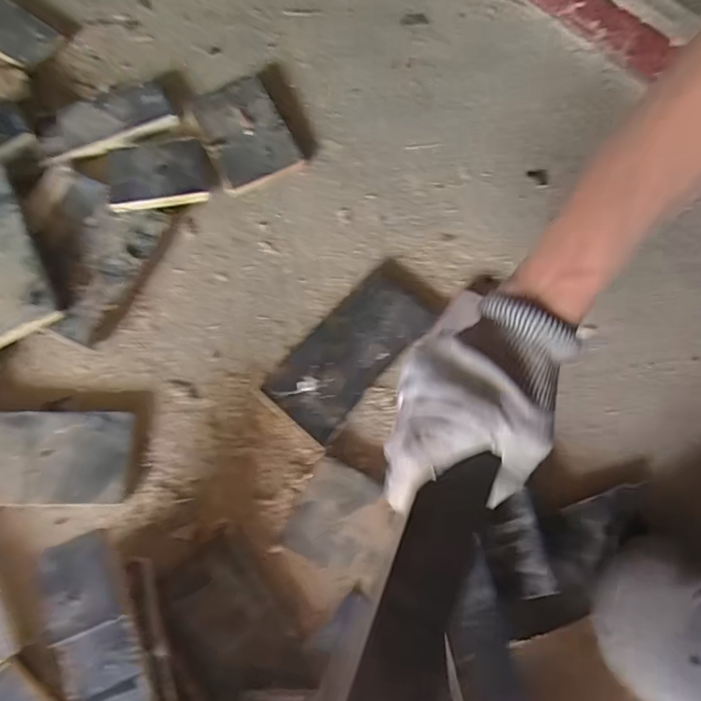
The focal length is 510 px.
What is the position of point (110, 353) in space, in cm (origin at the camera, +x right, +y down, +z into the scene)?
(-23.3, 0.3, 49.6)

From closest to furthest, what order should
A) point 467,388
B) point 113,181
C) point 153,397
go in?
point 467,388 < point 153,397 < point 113,181

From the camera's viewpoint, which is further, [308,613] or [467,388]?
[308,613]

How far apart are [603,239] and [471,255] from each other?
0.227 meters

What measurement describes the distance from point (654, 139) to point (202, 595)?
472 mm

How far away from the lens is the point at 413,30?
2.098ft

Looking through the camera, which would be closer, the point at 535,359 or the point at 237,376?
the point at 535,359

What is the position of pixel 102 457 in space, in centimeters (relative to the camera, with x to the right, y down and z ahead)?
(-22.3, 9.6, 45.9)

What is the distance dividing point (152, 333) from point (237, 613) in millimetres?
269

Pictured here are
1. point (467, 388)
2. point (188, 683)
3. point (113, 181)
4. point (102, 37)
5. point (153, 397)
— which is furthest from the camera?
point (102, 37)

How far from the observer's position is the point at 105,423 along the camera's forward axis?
466 millimetres

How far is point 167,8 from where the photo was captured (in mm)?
626

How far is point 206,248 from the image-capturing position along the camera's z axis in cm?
53.8

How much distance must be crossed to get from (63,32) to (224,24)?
0.612 feet

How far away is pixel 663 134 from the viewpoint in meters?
0.314

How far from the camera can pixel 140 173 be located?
0.530m

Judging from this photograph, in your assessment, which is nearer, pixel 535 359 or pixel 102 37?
pixel 535 359

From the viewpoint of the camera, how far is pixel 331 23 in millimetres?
635

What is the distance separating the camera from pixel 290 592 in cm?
43.1

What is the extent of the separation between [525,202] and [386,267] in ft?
0.585

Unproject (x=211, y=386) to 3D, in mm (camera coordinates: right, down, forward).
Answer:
(-134, 35, 493)

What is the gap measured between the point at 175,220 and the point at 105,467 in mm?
254

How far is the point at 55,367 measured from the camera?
19.25 inches
